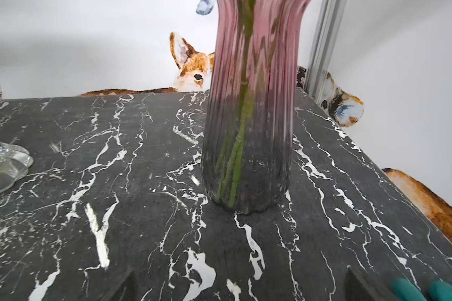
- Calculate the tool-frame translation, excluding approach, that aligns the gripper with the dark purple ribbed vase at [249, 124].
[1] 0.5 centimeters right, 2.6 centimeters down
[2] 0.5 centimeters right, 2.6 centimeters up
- [2] 0.5 centimeters right, 2.6 centimeters up
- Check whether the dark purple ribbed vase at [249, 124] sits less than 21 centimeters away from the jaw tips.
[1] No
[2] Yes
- [2] Yes
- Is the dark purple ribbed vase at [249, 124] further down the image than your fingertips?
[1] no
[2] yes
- [1] no
